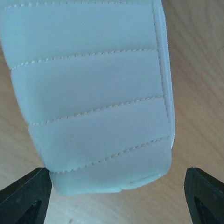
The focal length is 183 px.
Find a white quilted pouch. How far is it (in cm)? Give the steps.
Location: (90, 102)
Opposite edges: (17, 99), (171, 85)
Apparent size = sqrt((171 - 17)**2 + (99 - 85)**2) = 155 px
Physical size ~ 7.5 cm
Depth = focal length * physical size / apparent size = 183 * 7.5 / 155 = 8.9 cm
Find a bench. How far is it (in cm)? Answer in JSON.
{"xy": [221, 93], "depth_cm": 15.0}
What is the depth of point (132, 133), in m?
0.090
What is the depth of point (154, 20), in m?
0.086
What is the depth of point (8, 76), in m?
0.121
